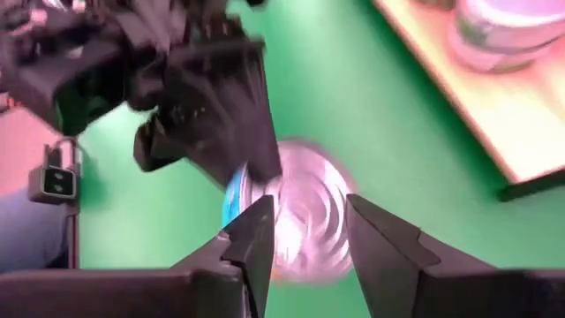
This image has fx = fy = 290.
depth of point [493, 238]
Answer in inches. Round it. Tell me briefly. Measured from the camera, point [493, 238] is 10 in away.
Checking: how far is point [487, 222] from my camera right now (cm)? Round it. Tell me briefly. Point [487, 222] appears at a camera distance of 26 cm.
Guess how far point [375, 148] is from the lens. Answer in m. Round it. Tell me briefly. In camera coordinates, point [375, 148] has a depth of 0.31 m.
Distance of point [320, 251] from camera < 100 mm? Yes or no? No
